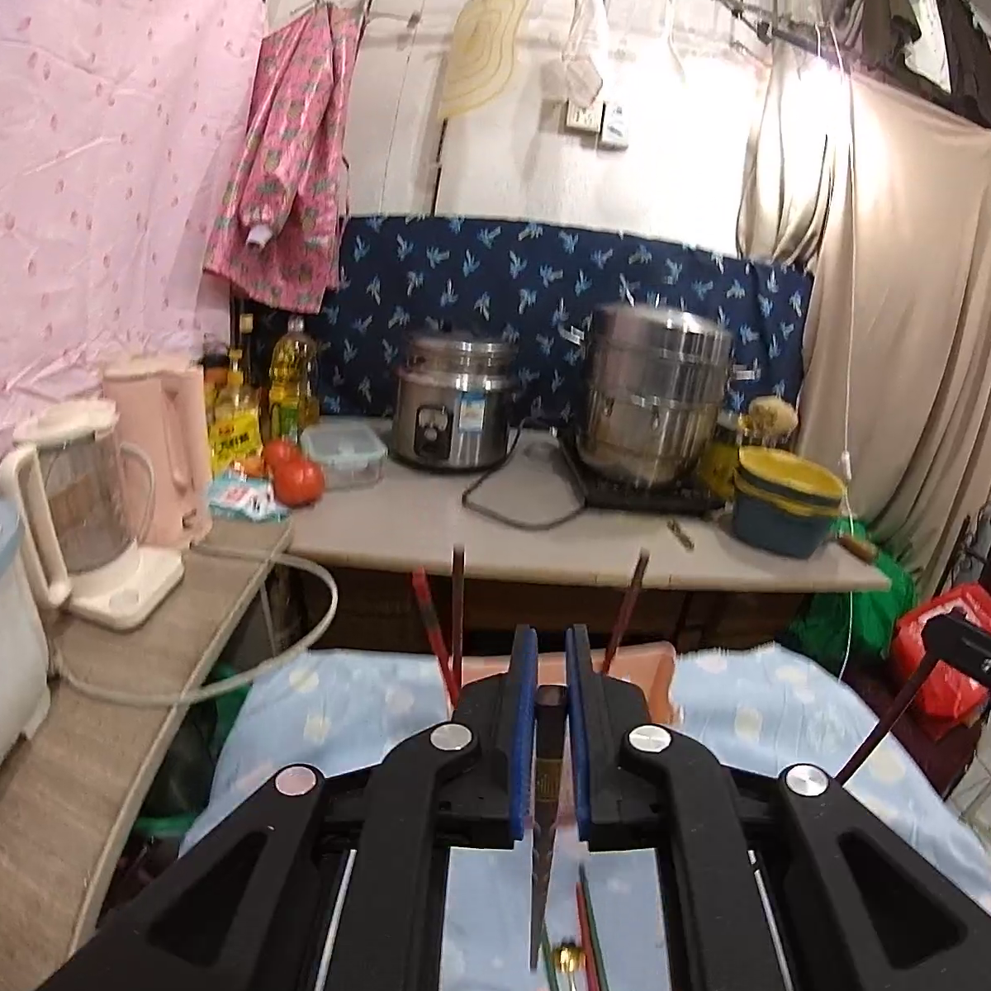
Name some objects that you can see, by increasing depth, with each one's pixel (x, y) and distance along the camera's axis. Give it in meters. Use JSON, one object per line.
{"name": "pink electric kettle", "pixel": [158, 400], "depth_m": 0.461}
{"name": "red tomato", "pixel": [300, 481], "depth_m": 0.751}
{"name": "cooking oil bottle", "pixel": [236, 396], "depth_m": 0.767}
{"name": "red tomato", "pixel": [276, 452], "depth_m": 0.792}
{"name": "clear plastic container", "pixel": [348, 452], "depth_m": 0.838}
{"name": "silver rice cooker", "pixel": [456, 389], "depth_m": 0.898}
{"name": "cooking oil bottle", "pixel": [293, 400], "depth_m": 0.902}

